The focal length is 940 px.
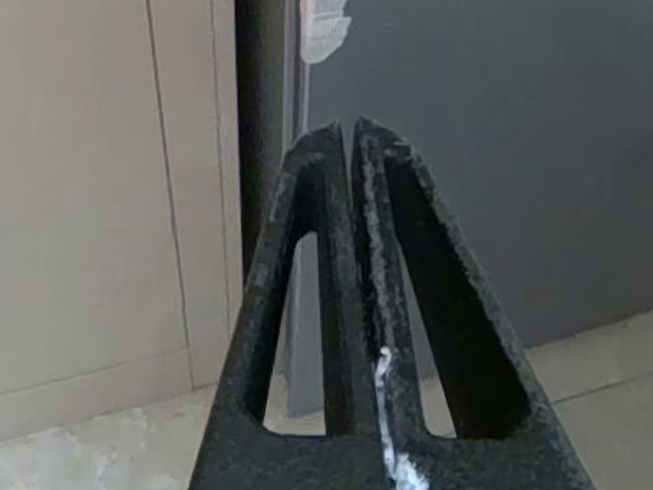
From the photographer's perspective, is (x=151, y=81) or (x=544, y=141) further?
(x=544, y=141)

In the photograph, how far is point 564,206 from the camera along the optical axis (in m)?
1.017

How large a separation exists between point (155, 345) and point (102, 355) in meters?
0.064

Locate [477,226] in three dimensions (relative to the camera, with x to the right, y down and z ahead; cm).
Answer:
(15.1, -2.0, 98.4)

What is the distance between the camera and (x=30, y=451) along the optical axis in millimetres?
1157

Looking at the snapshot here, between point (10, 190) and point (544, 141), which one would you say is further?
point (544, 141)

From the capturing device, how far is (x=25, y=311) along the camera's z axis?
3.161ft

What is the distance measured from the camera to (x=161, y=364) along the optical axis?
1.148m

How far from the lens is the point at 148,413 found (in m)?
1.205

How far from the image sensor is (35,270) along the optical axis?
919 mm

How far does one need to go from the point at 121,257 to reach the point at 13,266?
110mm

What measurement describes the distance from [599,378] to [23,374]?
726 mm

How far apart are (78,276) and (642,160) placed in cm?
59.5

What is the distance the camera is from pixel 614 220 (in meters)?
1.083

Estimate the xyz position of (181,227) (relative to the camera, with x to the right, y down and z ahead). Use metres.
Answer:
(-0.152, -0.018, 0.959)

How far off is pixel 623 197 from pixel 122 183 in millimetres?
545

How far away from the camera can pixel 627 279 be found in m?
1.219

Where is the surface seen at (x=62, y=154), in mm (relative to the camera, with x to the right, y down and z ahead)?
(-234, -80, 810)

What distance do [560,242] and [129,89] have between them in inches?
21.09

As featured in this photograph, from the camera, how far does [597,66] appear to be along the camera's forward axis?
84.2cm
